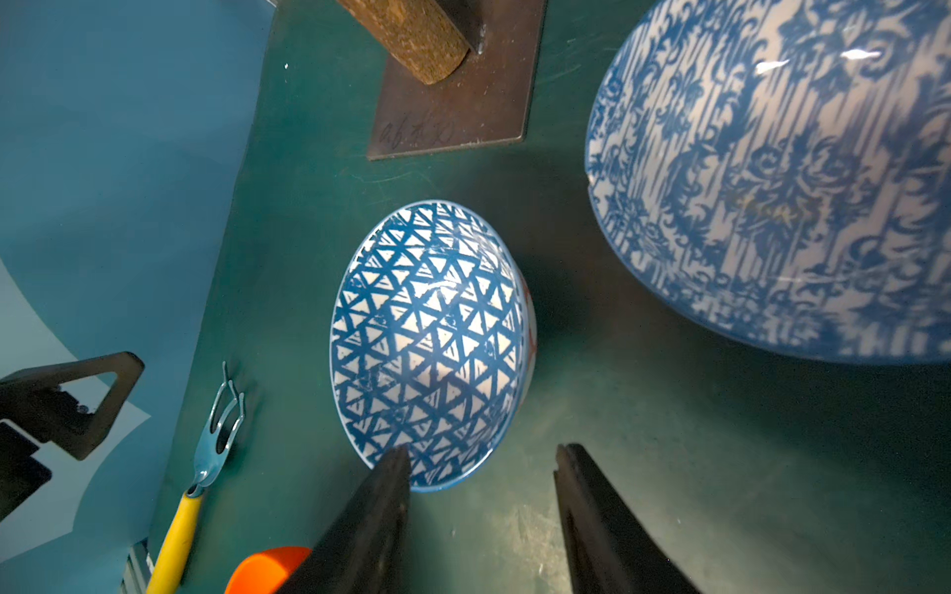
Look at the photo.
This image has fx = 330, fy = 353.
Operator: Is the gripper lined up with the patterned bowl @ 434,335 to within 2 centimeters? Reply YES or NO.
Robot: NO.
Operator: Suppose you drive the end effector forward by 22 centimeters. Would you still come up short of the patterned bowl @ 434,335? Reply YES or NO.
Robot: NO.
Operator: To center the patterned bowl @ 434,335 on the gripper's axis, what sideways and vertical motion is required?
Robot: Left: 2.8 centimeters, down: 2.1 centimeters.
